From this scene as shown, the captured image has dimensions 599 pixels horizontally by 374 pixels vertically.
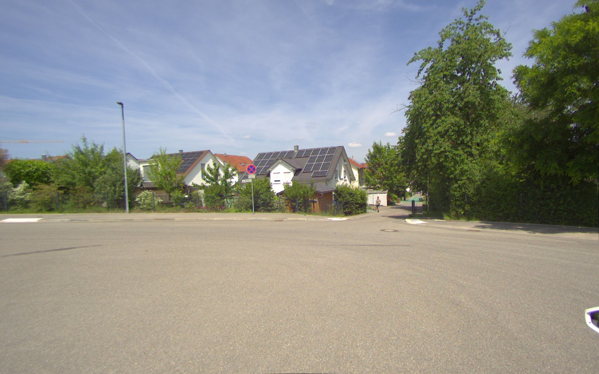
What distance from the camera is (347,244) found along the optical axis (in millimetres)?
8881

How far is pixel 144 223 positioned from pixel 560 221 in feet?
59.2

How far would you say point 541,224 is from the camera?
42.9 ft

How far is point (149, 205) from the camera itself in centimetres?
1857

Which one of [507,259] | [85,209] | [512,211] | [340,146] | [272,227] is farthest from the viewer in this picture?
[340,146]

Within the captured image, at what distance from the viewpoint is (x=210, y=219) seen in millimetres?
15866

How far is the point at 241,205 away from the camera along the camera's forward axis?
767 inches

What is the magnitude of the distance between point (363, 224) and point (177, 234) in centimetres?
827

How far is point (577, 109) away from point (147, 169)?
23.0 metres

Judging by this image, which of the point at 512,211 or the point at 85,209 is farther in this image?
the point at 85,209

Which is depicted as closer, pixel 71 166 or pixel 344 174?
pixel 71 166

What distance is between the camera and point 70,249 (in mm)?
7628

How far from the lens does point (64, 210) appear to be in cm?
1714

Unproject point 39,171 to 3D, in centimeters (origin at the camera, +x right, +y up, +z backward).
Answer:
(-1856, 119, -2174)

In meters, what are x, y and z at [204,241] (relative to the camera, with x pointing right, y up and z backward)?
(-2.82, -1.46, -8.89)

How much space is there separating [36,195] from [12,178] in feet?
19.0

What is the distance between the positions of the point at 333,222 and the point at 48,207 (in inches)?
650

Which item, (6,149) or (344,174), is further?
(344,174)

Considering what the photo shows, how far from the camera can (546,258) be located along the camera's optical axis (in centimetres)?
724

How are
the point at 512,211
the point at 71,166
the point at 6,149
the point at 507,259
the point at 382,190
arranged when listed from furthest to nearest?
the point at 382,190 > the point at 71,166 > the point at 6,149 > the point at 512,211 > the point at 507,259

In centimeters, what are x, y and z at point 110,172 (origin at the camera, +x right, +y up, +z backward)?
(-1131, 94, -1818)

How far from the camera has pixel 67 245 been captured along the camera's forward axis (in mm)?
8203

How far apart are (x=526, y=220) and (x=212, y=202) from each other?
54.7ft
